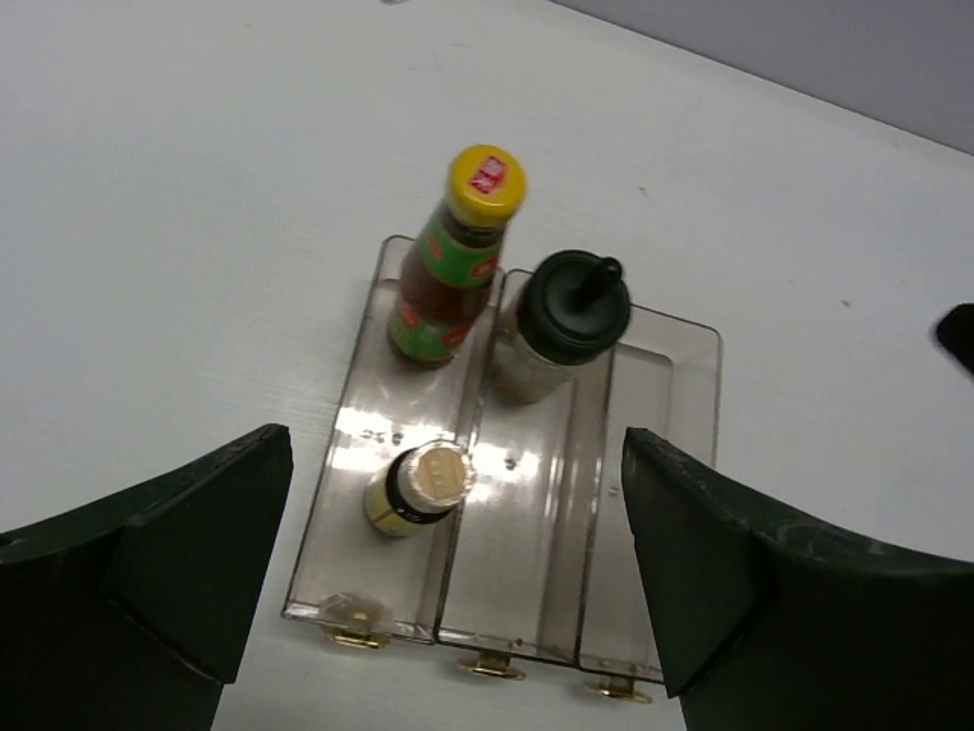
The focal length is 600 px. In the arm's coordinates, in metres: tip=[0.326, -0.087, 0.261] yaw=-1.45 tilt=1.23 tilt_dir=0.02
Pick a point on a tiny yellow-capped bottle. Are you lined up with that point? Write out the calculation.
Tiny yellow-capped bottle: at (419, 488)
Where the gripper would land if lowered vertically: (375, 508)
Gap right in the picture ≈ 0.009 m
Gap up in the picture ≈ 0.000 m
Picture right, in the arm's axes = (cos(yaw), sin(yaw)) = (cos(-1.45), sin(-1.45)) = (0.121, -0.993)
Picture up, in the arm's axes = (-sin(yaw), cos(yaw)) = (0.993, 0.121)
Move = gap right × picture right + gap up × picture up = 0.009 × (0.121, -0.993) + 0.000 × (0.993, 0.121) = (0.001, -0.009) m
Target = tip + move = (0.326, -0.087) + (0.001, -0.009) = (0.327, -0.096) m
Length of the move = √(0.001² + (-0.009)²) = 0.009 m
Lined up (within 0.02 m)? 0.009 < 0.02, so yes
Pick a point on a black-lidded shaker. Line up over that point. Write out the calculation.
Black-lidded shaker: at (563, 322)
Where the gripper would land if lowered vertically: (375, 508)
Gap right in the picture ≈ 0.091 m
Gap up in the picture ≈ 0.098 m
Picture right, in the arm's axes = (cos(yaw), sin(yaw)) = (cos(-1.45), sin(-1.45)) = (0.121, -0.993)
Picture up, in the arm's axes = (-sin(yaw), cos(yaw)) = (0.993, 0.121)
Move = gap right × picture right + gap up × picture up = 0.091 × (0.121, -0.993) + 0.098 × (0.993, 0.121) = (0.108, -0.079) m
Target = tip + move = (0.326, -0.087) + (0.108, -0.079) = (0.434, -0.166) m
Length of the move = √(0.108² + (-0.079)²) = 0.134 m
Already lined up (within 0.02 m)? 0.134 ≥ 0.02, so no
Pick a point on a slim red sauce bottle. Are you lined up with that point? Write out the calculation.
Slim red sauce bottle: at (449, 274)
Where the gripper would land if lowered vertically: (375, 508)
Gap right in the picture ≈ 0.023 m
Gap up in the picture ≈ 0.104 m
Picture right, in the arm's axes = (cos(yaw), sin(yaw)) = (cos(-1.45), sin(-1.45)) = (0.121, -0.993)
Picture up, in the arm's axes = (-sin(yaw), cos(yaw)) = (0.993, 0.121)
Move = gap right × picture right + gap up × picture up = 0.023 × (0.121, -0.993) + 0.104 × (0.993, 0.121) = (0.106, -0.010) m
Target = tip + move = (0.326, -0.087) + (0.106, -0.010) = (0.432, -0.097) m
Length of the move = √(0.106² + (-0.010)²) = 0.106 m
Lined up (within 0.02 m)? 0.106 ≥ 0.02, so no
